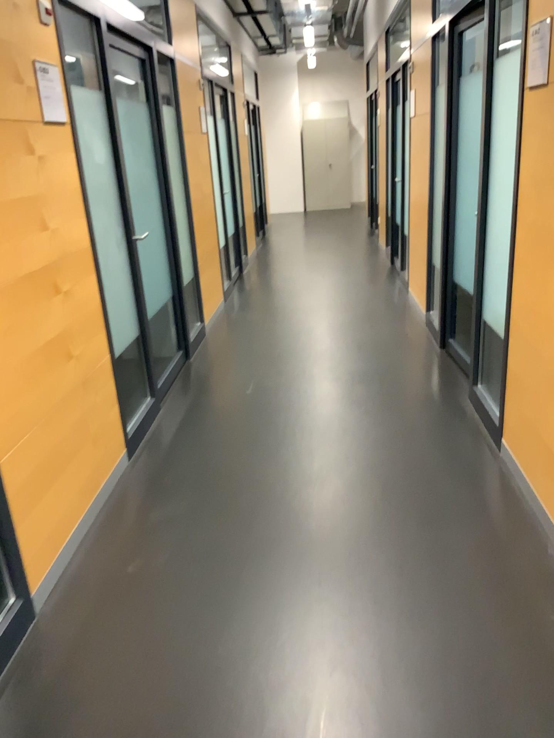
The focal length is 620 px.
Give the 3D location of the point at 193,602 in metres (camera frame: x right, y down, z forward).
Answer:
(-0.28, 0.81, 2.07)

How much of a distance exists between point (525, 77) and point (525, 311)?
86 centimetres

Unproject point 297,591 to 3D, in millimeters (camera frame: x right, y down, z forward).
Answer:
(73, 780, 2088)

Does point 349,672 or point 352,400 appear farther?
point 352,400

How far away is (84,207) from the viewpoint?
263 centimetres

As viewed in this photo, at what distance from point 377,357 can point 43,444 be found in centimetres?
260

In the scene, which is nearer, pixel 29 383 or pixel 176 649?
pixel 176 649

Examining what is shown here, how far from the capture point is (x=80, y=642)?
76.0 inches

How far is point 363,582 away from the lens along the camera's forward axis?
83.0 inches

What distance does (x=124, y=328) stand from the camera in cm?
314

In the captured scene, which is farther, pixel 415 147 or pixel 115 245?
pixel 415 147

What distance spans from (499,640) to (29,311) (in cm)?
183

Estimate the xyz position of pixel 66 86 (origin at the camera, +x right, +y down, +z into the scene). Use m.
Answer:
(-0.85, -1.11, 2.50)

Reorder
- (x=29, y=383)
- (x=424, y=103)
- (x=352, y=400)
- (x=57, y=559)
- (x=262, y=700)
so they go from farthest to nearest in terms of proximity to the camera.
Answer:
1. (x=424, y=103)
2. (x=352, y=400)
3. (x=57, y=559)
4. (x=29, y=383)
5. (x=262, y=700)

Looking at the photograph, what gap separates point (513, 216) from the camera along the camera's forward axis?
2439mm

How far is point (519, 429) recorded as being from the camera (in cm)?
257

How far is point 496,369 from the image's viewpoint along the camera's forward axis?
2.76 m

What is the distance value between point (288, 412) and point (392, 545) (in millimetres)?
1334

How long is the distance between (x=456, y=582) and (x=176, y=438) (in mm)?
1707

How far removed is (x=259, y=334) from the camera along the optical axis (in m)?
4.94

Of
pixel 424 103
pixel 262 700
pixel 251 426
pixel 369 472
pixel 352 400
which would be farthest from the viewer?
pixel 424 103

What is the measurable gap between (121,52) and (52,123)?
1.46 metres

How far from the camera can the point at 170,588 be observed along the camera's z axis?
2.15m
